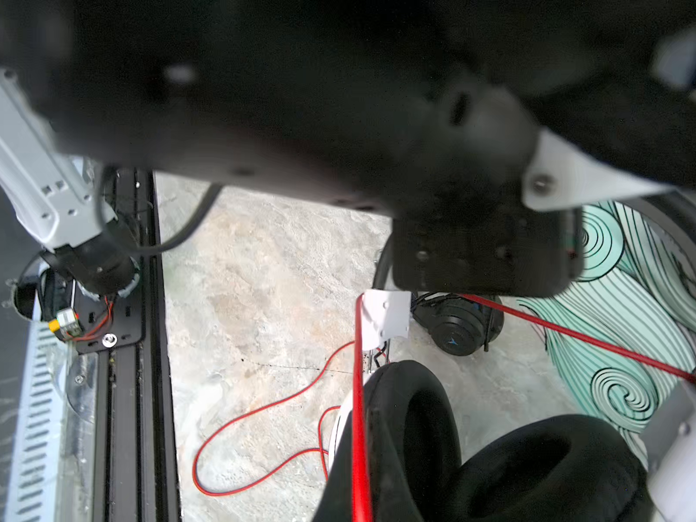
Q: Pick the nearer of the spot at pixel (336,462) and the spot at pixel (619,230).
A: Should be the spot at pixel (336,462).
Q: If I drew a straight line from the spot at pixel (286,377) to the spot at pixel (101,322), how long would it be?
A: Just about 0.261 meters.
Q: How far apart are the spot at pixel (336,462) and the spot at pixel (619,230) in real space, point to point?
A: approx 0.682 meters
